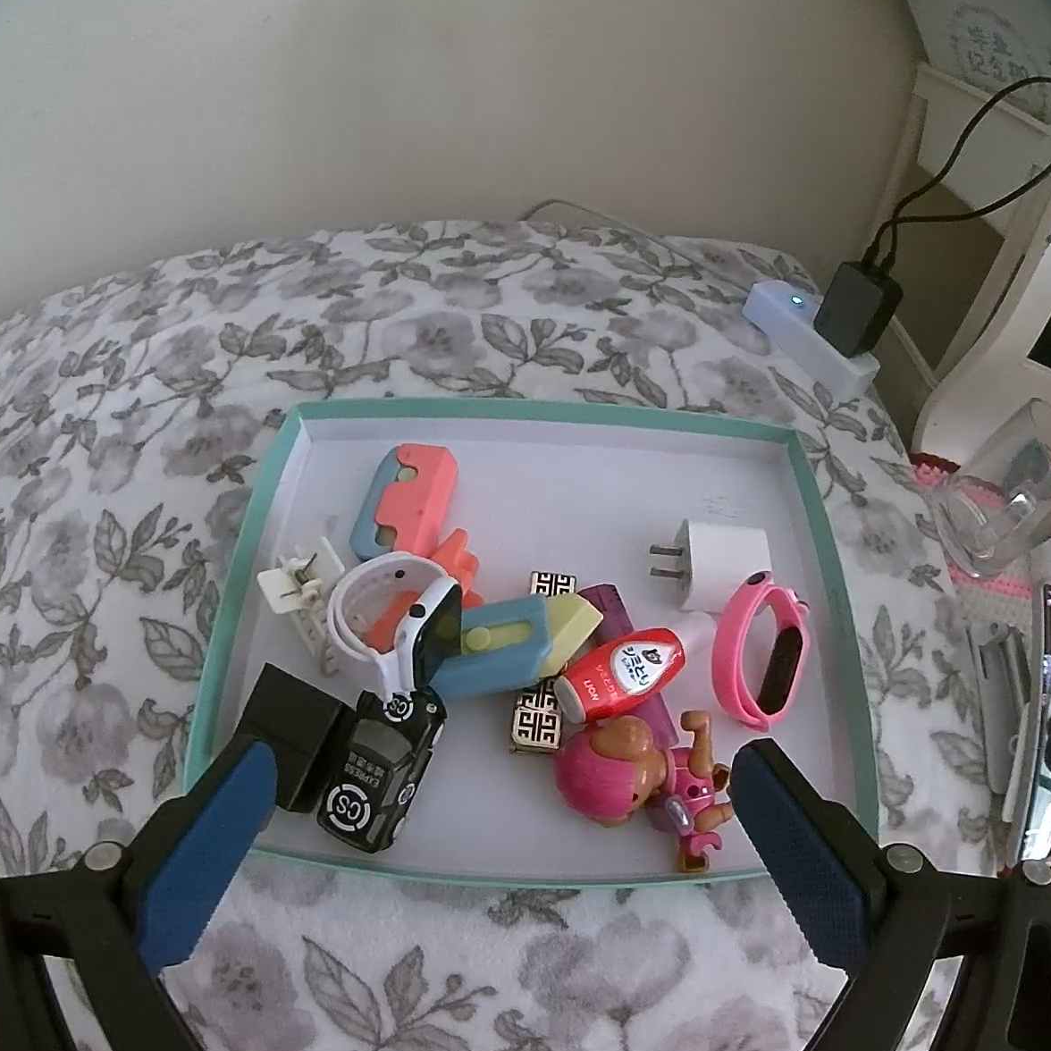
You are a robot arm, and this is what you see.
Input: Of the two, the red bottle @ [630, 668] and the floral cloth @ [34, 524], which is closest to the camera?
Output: the red bottle
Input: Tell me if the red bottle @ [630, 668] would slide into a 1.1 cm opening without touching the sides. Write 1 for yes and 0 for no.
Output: 0
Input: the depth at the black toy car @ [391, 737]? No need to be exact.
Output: 20 cm
